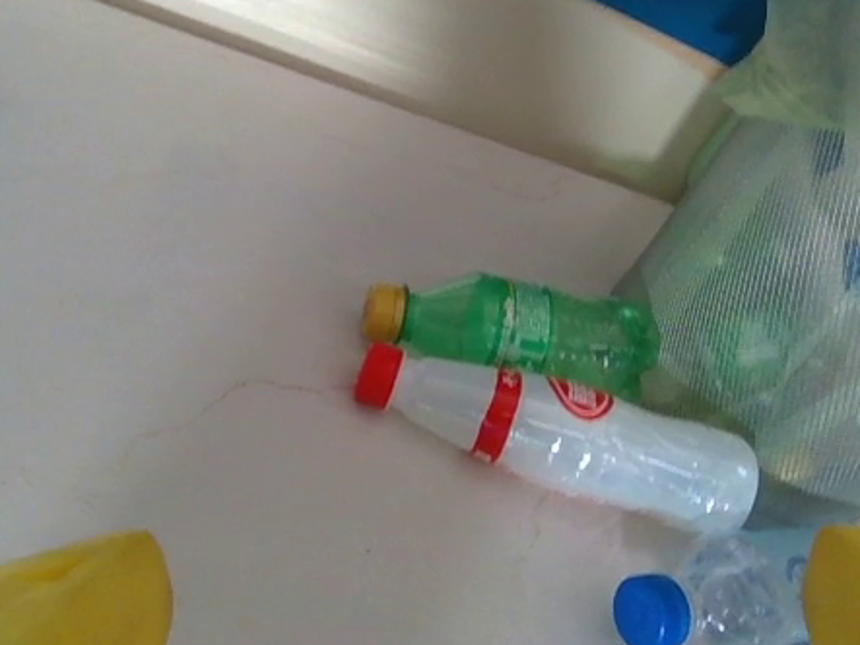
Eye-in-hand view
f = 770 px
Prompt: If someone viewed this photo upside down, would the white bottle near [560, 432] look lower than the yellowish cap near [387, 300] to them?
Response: no

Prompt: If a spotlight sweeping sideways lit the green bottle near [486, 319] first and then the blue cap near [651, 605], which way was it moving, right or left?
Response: right

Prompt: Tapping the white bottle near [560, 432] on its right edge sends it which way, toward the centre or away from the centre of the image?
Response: toward the centre

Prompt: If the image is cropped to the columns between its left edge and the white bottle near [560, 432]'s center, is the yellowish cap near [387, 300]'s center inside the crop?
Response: yes

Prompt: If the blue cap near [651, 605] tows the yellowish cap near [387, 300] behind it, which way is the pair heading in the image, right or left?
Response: right

